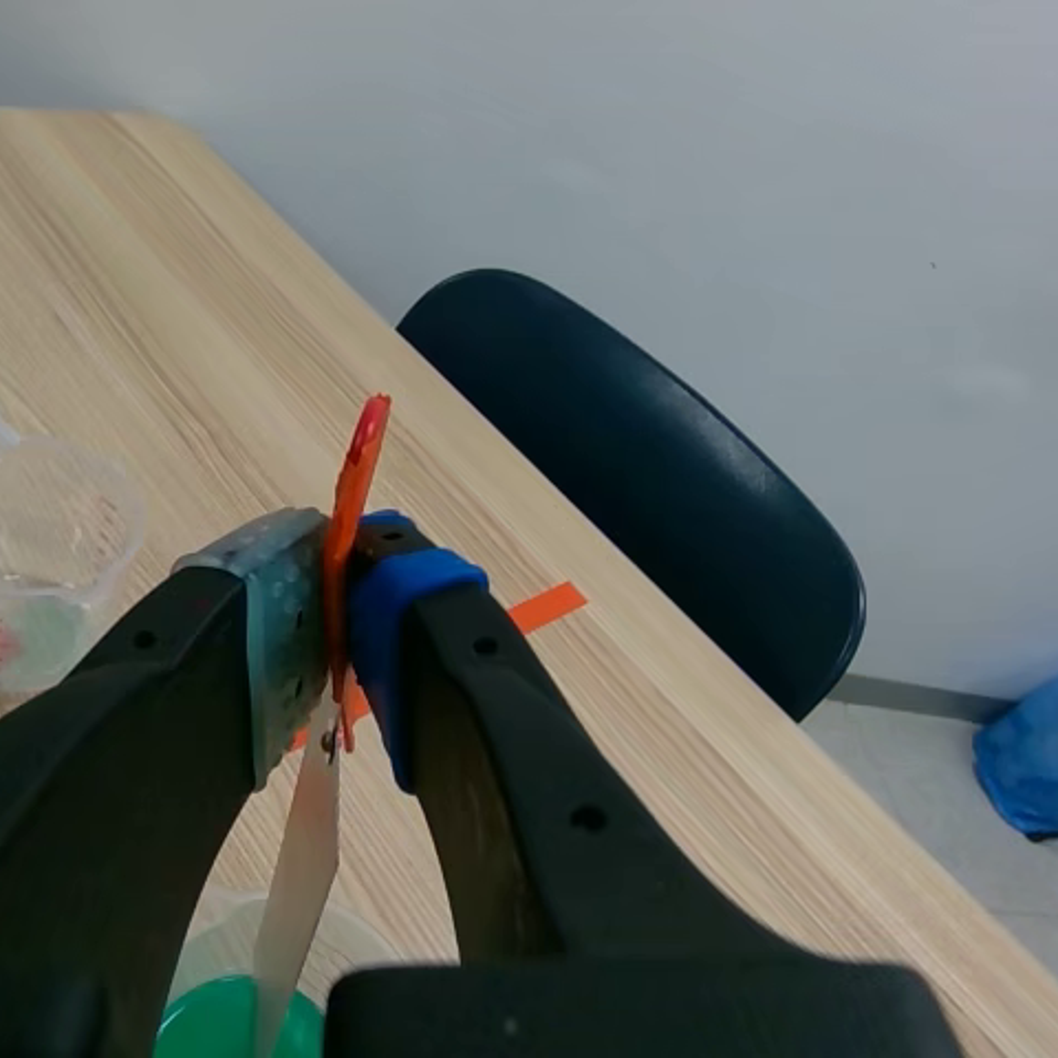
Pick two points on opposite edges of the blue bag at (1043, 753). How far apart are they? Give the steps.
Physical size ≈ 27.5 cm
Opposite edges: (1043, 686), (1043, 829)
Apparent size = 829 − 686 = 143 px
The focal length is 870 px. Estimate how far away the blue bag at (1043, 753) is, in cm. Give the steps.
Distance from the camera = focal length × physical size / apparent size = 870 × 27.5 / 143 = 167.3 cm
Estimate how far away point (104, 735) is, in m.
0.074
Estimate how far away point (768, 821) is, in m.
0.486
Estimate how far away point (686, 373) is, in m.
1.134
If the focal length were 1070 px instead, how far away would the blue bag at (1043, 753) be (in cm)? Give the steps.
Distance from the camera = focal length × physical size / apparent size = 1070 × 27.5 / 143 = 205.8 cm
